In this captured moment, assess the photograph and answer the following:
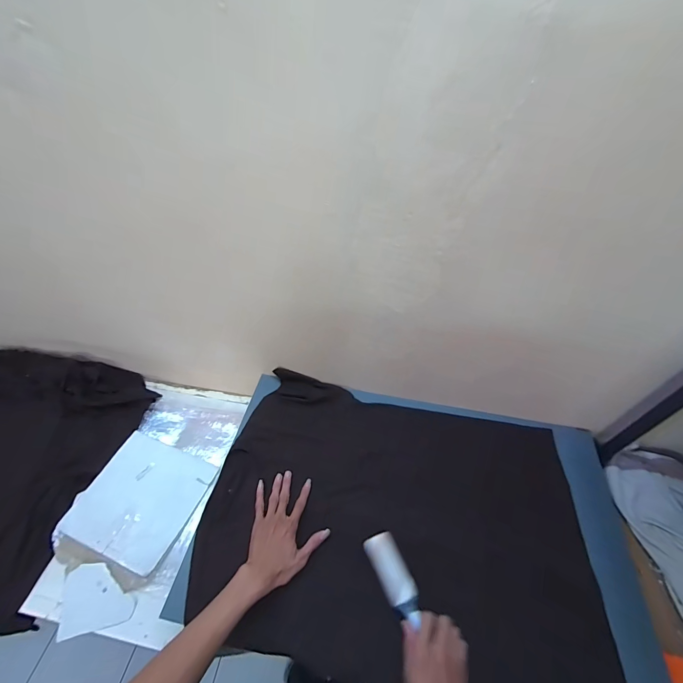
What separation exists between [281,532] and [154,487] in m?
0.40

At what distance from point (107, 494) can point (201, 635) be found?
1.600 ft

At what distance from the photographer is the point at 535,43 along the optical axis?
12.93 inches

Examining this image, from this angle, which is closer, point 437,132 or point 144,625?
point 437,132

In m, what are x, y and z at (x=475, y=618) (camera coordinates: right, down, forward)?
(0.262, 0.542, 0.661)

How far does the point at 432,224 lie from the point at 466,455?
1.776 feet

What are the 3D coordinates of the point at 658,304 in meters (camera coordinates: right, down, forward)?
(0.544, -0.064, 0.579)

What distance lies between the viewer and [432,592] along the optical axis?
2.341ft

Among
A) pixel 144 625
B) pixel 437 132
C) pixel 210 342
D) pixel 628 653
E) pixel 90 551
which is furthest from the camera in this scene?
pixel 210 342

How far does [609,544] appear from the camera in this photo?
0.64m

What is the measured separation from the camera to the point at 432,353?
77.4 centimetres

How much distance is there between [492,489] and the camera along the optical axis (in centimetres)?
73.1

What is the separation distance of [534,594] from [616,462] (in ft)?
1.23

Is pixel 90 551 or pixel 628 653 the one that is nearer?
pixel 628 653

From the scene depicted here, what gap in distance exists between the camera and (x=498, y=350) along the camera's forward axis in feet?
2.47

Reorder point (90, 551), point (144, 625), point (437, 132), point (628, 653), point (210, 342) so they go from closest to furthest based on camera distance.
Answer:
1. point (437, 132)
2. point (628, 653)
3. point (144, 625)
4. point (90, 551)
5. point (210, 342)

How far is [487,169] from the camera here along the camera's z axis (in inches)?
16.65

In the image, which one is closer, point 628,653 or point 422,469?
point 628,653

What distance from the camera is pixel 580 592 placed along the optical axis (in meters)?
0.60

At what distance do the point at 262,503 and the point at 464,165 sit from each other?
0.67 metres

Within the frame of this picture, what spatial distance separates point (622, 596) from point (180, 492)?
0.91m

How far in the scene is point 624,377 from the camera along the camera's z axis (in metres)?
0.66

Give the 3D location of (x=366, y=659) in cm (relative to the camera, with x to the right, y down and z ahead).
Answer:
(5.3, 67.3, 71.4)
